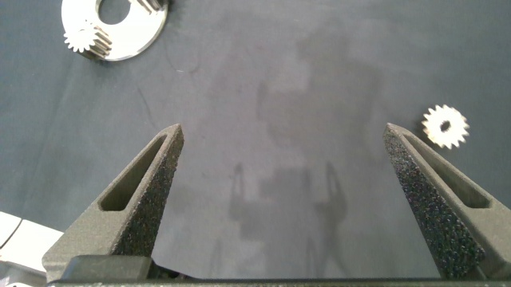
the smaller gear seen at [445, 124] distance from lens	278 millimetres.
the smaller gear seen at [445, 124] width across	46 millimetres.
